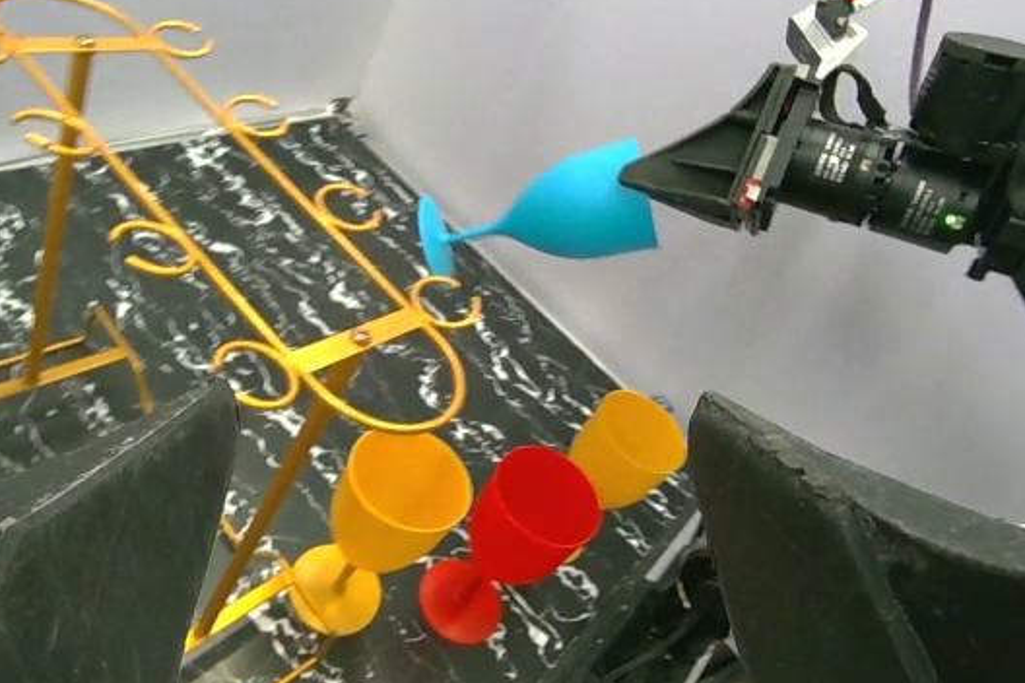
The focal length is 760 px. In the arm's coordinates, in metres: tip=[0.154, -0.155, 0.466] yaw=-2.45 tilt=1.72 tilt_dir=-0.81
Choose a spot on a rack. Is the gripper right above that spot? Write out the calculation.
Rack: at (319, 365)
Going straight down, the gripper lands: below the image
Offset right in the image ≈ -0.006 m
Offset up in the image ≈ 0.113 m
Image right, in the arm's axes = (cos(yaw), sin(yaw)) = (cos(-2.45), sin(-2.45)) = (-0.770, -0.638)
Image up, in the arm's axes = (-sin(yaw), cos(yaw)) = (0.638, -0.770)
Move = offset right * image right + offset up * image up = -0.006 * (-0.770, -0.638) + 0.113 * (0.638, -0.770) = (0.077, -0.083) m
Target = tip + move = (0.154, -0.155) + (0.077, -0.083) = (0.231, -0.238) m
Length of the move = sqrt(0.077^2 + (-0.083)^2) = 0.113 m
Lined up (within 0.02 m)? 0.113 >= 0.02, so no
